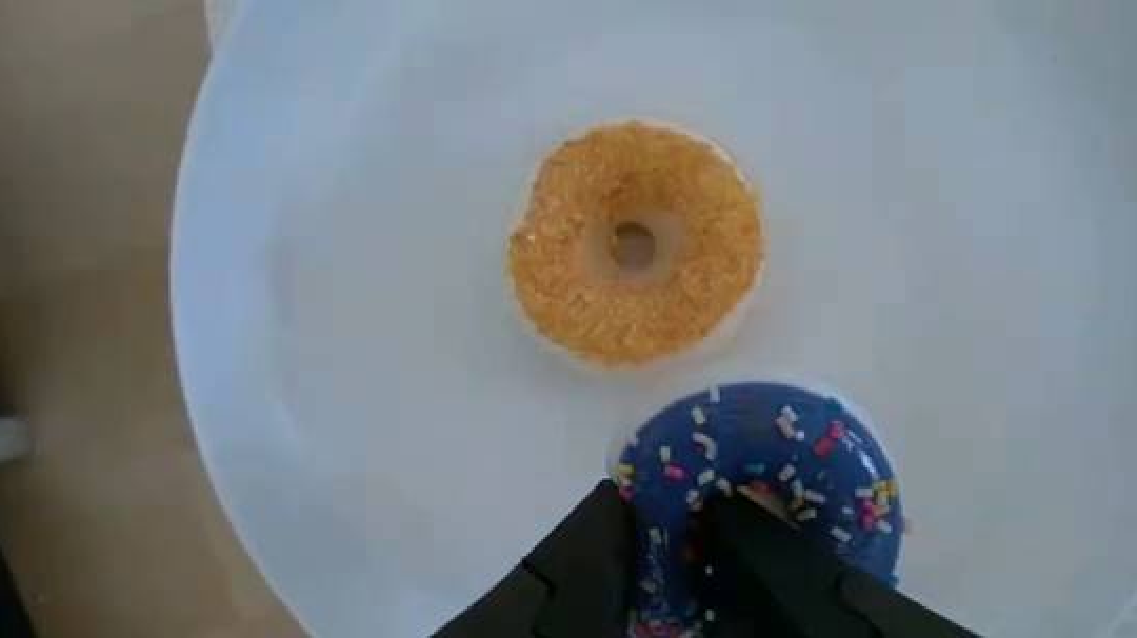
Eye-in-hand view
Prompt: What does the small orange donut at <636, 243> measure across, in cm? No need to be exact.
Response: 4 cm

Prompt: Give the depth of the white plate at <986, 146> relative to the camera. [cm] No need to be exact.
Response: 13 cm

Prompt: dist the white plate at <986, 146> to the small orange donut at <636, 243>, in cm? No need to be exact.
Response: 7 cm

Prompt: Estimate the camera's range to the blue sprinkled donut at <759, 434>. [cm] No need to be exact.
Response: 9 cm

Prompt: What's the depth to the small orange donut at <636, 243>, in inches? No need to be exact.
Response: 5 in

